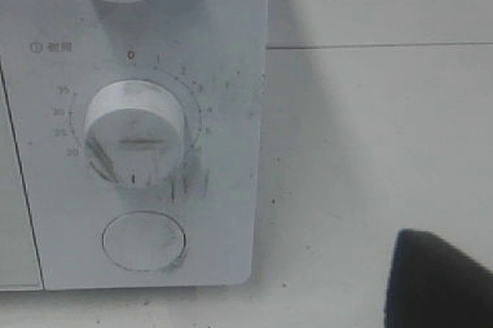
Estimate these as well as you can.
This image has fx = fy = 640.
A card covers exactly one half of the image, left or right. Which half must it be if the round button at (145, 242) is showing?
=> right
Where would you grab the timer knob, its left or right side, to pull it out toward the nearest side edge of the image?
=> left
